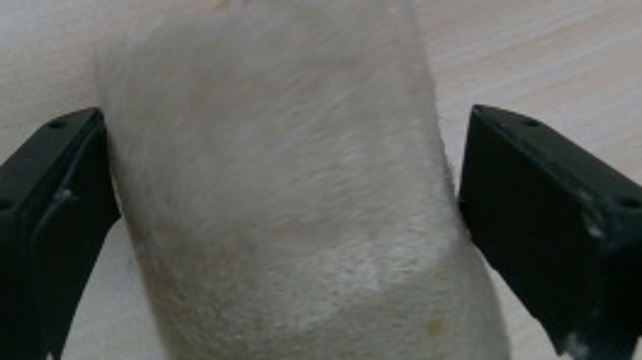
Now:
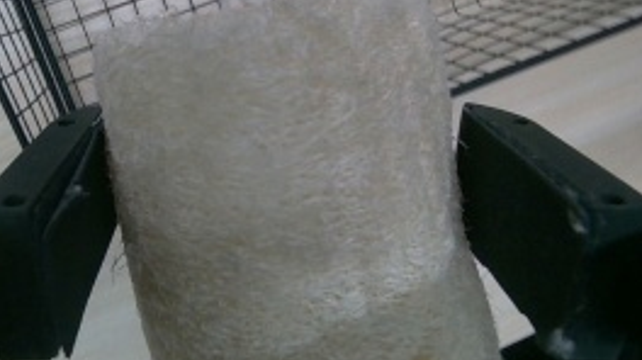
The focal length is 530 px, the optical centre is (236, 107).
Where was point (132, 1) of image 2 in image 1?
out of view
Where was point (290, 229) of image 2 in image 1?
moved
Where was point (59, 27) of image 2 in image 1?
out of view
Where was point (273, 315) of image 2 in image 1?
moved
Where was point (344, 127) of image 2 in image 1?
moved
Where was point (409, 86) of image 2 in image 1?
moved
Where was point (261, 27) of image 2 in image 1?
moved
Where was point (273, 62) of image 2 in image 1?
moved
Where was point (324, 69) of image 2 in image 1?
moved
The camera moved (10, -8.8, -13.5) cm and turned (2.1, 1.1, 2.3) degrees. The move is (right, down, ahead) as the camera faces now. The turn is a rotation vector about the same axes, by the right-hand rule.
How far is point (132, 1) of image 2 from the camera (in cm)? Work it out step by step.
In image 1: out of view, so can't triangulate
Estimated depth ≈ 24.6 cm
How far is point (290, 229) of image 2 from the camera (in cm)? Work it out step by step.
In image 1: it moved, so can't triangulate
Estimated depth ≈ 7.6 cm
